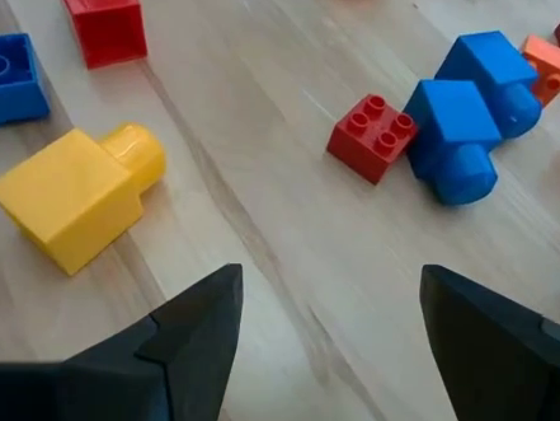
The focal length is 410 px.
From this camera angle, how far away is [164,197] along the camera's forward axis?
18.1cm

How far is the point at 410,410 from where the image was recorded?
15.3 centimetres

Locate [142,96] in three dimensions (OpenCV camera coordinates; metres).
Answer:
(-0.069, -0.057, 0.208)

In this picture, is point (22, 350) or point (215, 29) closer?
point (22, 350)

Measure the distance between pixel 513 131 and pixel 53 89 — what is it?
0.775ft

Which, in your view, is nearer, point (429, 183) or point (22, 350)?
point (22, 350)

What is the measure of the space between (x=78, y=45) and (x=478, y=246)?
0.227 m

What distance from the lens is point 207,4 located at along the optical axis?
0.820 feet

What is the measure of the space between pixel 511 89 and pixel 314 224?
12.9 centimetres

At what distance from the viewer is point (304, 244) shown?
0.592 ft

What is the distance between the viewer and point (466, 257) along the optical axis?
190mm

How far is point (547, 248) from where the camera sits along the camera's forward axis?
0.654 ft

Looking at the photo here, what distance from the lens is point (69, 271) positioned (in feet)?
0.505

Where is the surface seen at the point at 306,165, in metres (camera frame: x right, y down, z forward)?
(0.013, -0.022, 0.202)

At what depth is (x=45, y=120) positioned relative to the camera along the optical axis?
0.192m

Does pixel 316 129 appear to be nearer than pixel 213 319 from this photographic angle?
No

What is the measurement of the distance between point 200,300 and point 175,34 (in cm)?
19.6

